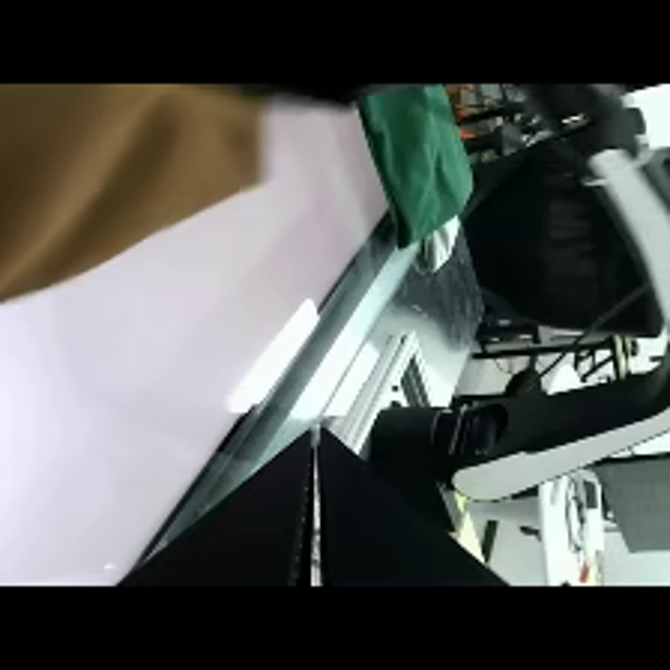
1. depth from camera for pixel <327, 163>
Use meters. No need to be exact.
Around 0.80 m.
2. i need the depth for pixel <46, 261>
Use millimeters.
Its depth is about 459 mm.
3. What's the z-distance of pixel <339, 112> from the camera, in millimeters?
About 837 mm.
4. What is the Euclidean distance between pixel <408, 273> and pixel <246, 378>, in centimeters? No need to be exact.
Roughly 39 cm.
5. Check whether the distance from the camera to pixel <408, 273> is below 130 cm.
Yes.
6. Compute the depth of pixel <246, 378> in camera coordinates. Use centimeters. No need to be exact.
I'd say 65 cm.
